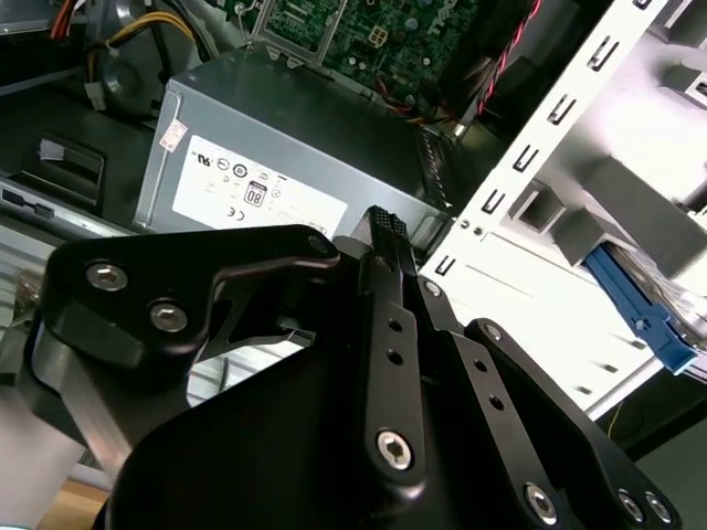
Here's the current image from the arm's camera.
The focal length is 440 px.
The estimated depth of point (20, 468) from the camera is 14.6 in.
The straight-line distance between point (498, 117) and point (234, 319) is 5.7 in.
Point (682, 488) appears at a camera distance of 65.3 in.
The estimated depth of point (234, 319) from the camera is 3.9 in.
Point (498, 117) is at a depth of 7.3 in.
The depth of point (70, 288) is 2.6 in.
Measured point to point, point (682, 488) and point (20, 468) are 83.8 in apart.
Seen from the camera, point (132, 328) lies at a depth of 2.6 in.
